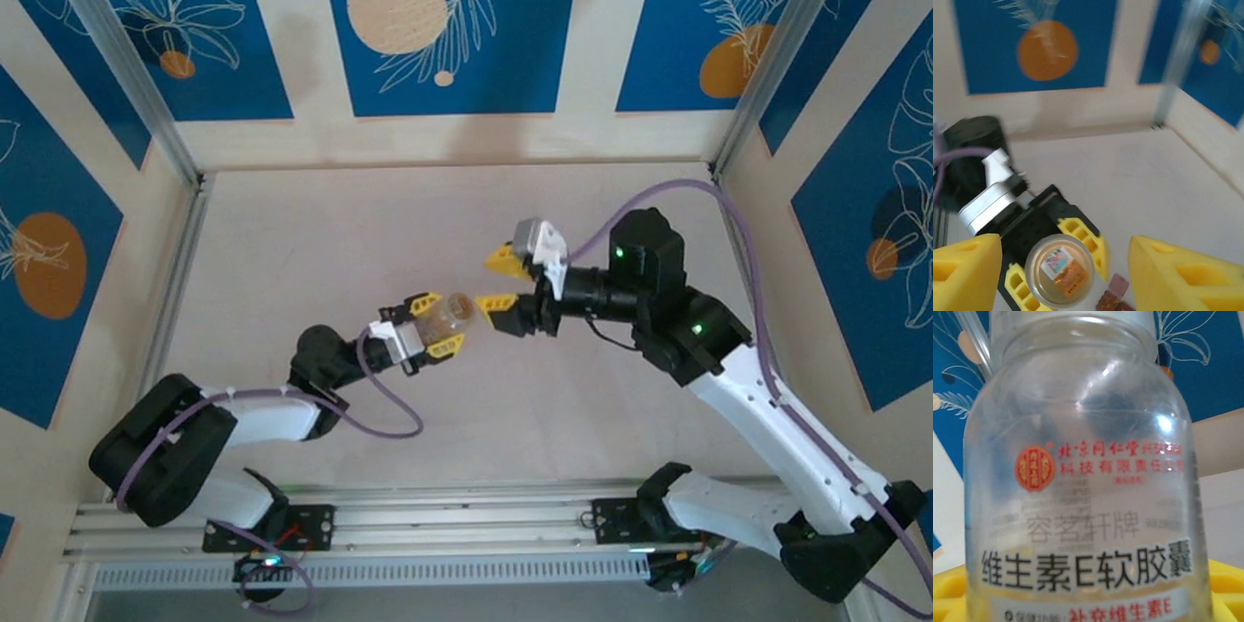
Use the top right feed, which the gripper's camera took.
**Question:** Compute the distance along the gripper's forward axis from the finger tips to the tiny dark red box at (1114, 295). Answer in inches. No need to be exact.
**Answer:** 8 in or so.

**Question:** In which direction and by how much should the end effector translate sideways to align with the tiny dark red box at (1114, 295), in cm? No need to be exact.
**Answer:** Estimate: 8 cm to the right.

